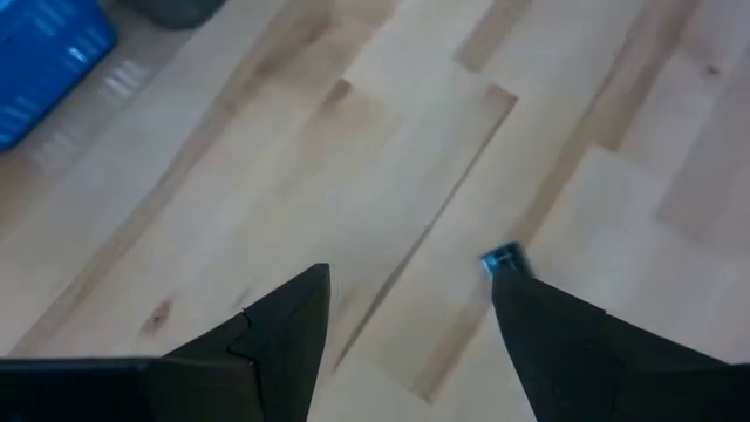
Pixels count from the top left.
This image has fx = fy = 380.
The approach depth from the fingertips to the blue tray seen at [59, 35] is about 10.6 cm.
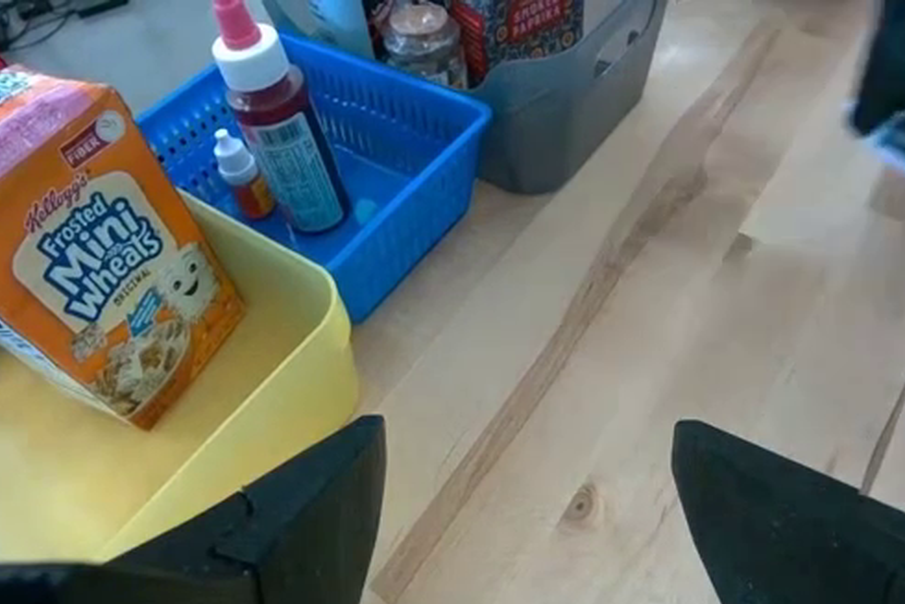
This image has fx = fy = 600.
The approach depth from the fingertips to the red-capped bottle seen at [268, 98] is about 16.9 cm.
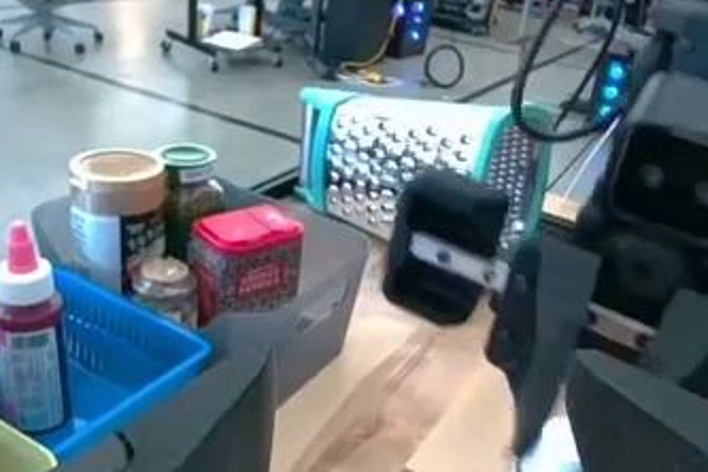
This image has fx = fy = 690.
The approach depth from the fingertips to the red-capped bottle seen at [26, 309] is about 22.0 cm.
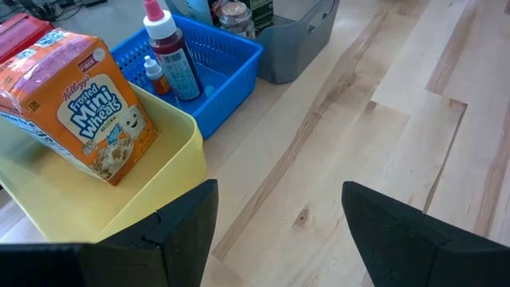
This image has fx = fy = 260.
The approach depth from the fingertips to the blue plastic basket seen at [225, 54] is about 21.9 cm.
